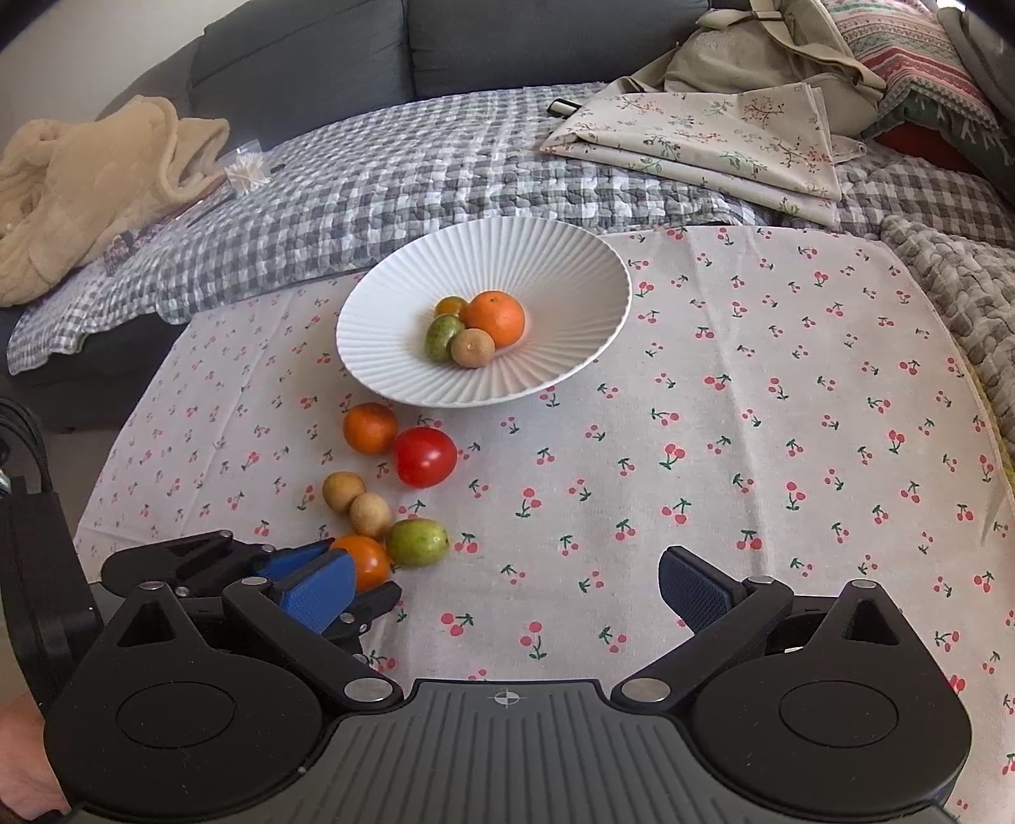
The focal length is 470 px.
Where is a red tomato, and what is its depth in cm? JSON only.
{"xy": [424, 453], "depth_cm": 27.6}
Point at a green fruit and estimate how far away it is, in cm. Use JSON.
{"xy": [417, 542], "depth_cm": 24.6}
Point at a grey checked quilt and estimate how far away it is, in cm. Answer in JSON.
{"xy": [365, 184], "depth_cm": 46.2}
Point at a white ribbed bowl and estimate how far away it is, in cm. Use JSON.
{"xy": [572, 287], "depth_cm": 34.3}
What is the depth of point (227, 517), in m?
0.309
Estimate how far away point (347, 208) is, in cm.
45.3
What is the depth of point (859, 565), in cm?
19.8
